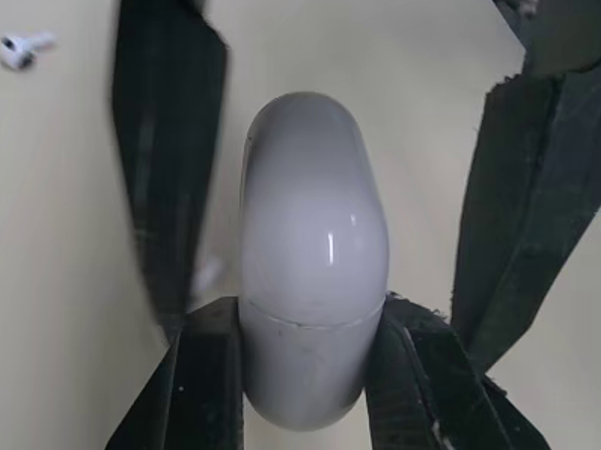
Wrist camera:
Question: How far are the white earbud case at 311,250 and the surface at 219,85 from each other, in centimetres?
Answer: About 3.6 cm.

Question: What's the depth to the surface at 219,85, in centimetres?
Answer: About 9.6 cm.

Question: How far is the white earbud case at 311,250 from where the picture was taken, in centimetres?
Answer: About 7.6 cm.

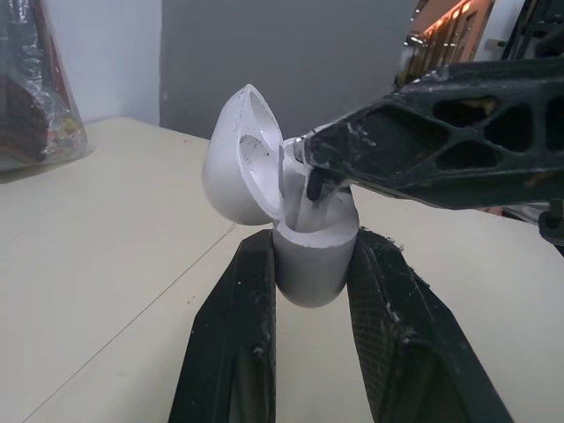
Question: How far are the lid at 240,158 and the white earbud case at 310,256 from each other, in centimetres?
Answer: About 2.6 cm.

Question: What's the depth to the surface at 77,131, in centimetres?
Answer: About 48.5 cm.

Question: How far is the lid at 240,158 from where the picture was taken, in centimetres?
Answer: About 7.2 cm.

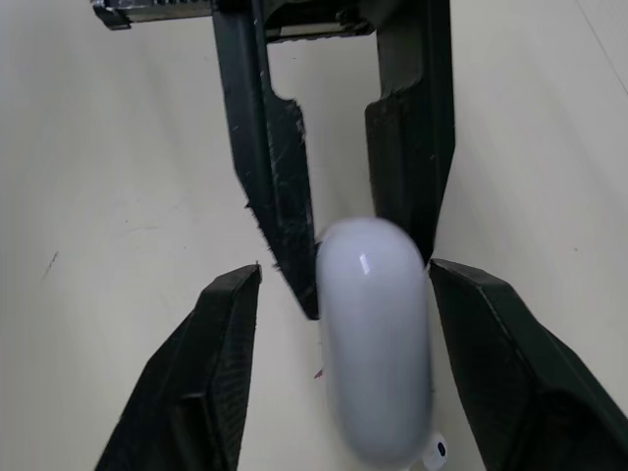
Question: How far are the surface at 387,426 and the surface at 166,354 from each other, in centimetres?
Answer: About 4.5 cm.

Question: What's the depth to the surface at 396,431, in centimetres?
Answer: About 7.6 cm.

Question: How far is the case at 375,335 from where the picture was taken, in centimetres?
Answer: About 7.6 cm.

